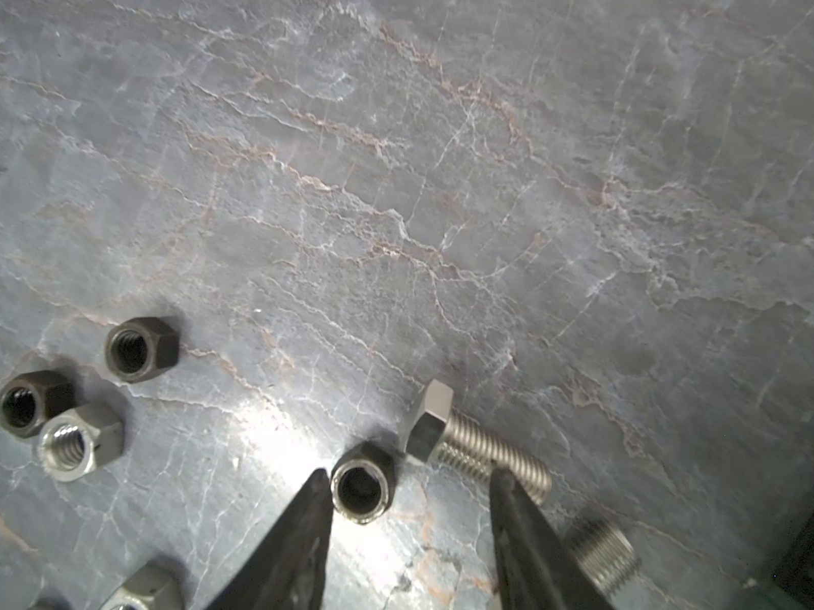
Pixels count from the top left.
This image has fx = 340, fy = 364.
(1) Report fingertip-to-silver hex bolt near (x=480, y=449) range.
Solution: 3.5 cm.
(2) Is it a move to the right to line the TCP up with the dark nut near (x=362, y=488)? Answer yes or no.
Solution: No.
(3) teleop check: sideways distance from claw to the silver nut near (x=77, y=443)?
Solution: Left by 13.2 cm.
